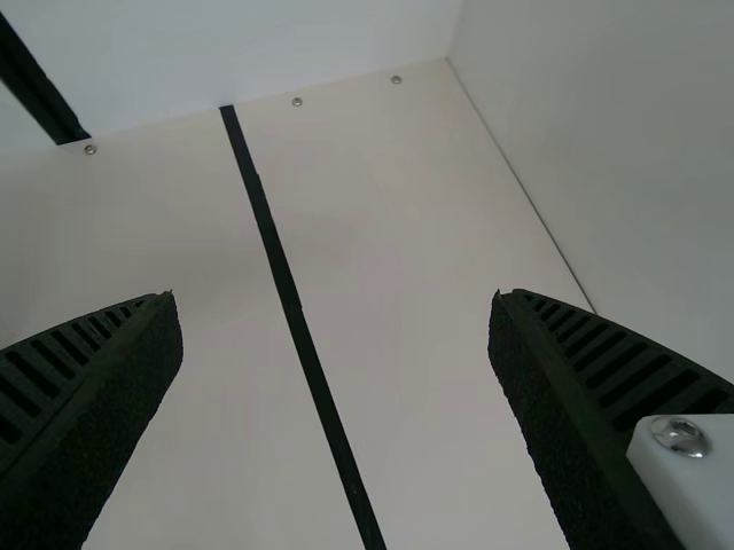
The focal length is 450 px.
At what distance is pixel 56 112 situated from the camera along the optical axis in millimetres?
500

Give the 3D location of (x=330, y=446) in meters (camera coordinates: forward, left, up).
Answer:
(0.421, 0.035, -0.161)

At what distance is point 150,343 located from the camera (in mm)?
98

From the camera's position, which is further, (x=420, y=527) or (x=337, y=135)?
(x=337, y=135)

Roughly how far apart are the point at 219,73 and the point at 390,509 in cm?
50.8

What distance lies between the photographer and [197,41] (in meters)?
0.487

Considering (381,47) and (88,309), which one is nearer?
(88,309)

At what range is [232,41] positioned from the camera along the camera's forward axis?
503mm

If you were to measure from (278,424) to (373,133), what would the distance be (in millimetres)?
367

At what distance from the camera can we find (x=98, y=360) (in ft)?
0.278

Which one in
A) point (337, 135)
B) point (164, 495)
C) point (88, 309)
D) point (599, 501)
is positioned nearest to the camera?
point (599, 501)

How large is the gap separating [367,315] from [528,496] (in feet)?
0.754

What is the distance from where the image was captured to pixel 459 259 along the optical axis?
51.1cm

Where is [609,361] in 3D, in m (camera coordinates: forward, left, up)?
(0.081, -0.044, -0.016)

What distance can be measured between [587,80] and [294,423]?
16.77 inches

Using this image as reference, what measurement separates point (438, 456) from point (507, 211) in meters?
0.293

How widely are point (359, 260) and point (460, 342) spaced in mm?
140

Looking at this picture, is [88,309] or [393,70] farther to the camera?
[393,70]

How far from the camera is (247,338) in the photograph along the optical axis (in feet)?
1.496

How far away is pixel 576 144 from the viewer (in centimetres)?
45.8

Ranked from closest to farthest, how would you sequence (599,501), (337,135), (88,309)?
(599,501) < (88,309) < (337,135)

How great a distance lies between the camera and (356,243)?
1.671 feet

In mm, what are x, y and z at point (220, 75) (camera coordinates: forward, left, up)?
(534, 175, 238)
